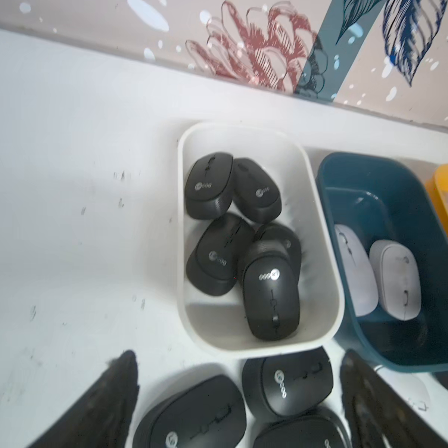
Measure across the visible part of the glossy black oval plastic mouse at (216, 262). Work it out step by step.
True size ≈ 9.3 cm
Endpoints: (199, 290), (243, 220)
Apparent size = √((243 − 199)² + (290 − 220)²) = 83 px
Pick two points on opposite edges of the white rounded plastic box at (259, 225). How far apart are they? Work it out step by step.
True size ≈ 25.1 cm
Endpoints: (257, 128), (262, 356)
Apparent size = √((262 − 257)² + (356 − 128)²) = 228 px
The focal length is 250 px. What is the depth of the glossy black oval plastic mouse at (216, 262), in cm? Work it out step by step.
Distance = focal length × true size ÷ apparent size = 250 × 9.3 ÷ 83 = 28.0 cm
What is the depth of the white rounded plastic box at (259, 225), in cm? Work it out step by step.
Distance = focal length × true size ÷ apparent size = 250 × 25.1 ÷ 228 = 27.5 cm
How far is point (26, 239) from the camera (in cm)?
26.8
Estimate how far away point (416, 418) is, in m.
0.065
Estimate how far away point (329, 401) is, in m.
0.268
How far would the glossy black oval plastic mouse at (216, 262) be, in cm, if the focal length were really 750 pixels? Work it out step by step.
Distance = focal length × true size ÷ apparent size = 750 × 9.3 ÷ 83 = 84.0 cm
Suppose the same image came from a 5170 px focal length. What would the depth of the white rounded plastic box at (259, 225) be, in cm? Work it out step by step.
Distance = focal length × true size ÷ apparent size = 5170 × 25.1 ÷ 228 = 569.2 cm
